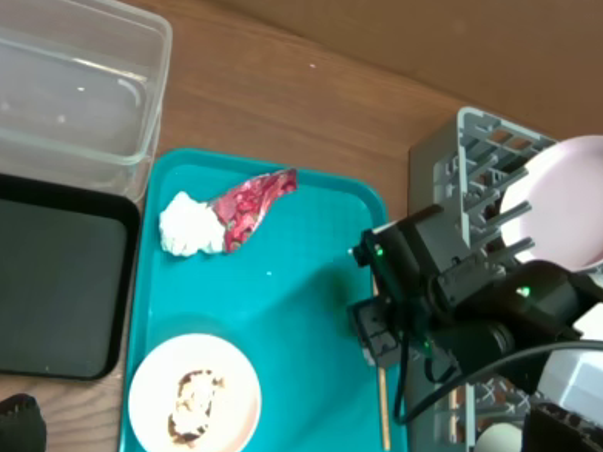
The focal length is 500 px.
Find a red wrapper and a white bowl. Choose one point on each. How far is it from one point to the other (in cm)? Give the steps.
Red wrapper: at (241, 205), depth ≈ 55.5 cm
White bowl: at (193, 352), depth ≈ 49.0 cm
Difference in the image plane ≈ 15.4 cm
Depth difference = 55.5 - 49.0 = 6.5 cm
Total distance = √(difference in the image plane² + depth difference²) = √(15.4² + 6.5²) = 16.7 cm
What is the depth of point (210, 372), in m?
0.490
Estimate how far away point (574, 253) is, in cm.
64.2
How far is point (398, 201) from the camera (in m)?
0.688
